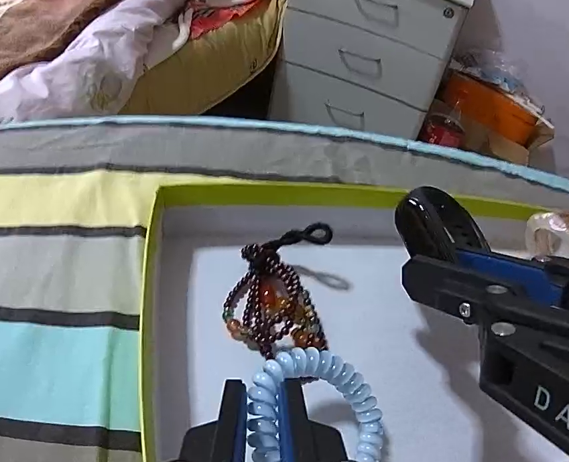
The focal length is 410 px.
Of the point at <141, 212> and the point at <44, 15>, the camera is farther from the point at <44, 15>.
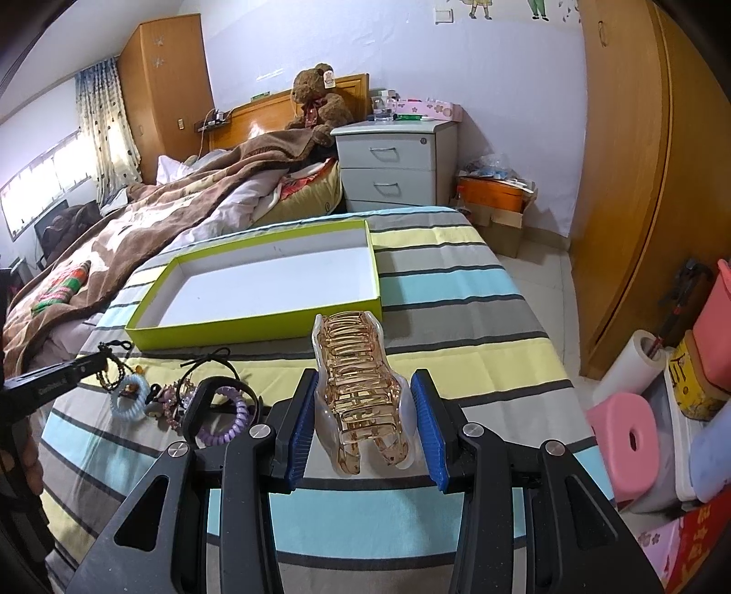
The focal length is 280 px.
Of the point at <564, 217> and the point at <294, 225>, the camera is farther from the point at <564, 217>.
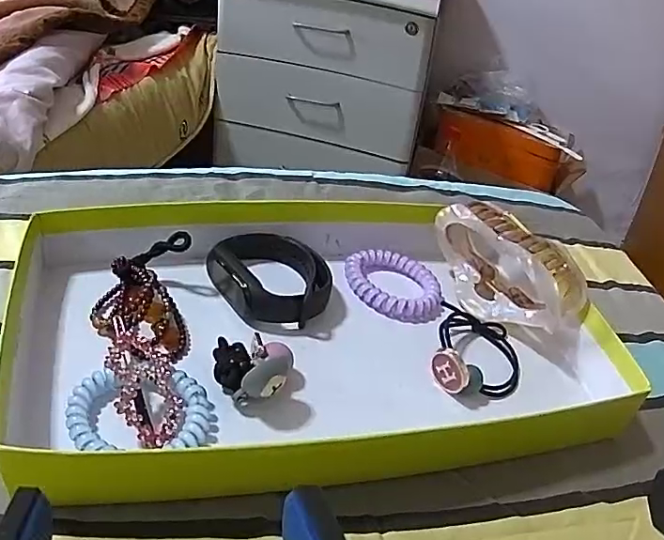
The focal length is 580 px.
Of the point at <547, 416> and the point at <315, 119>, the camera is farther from the point at <315, 119>.
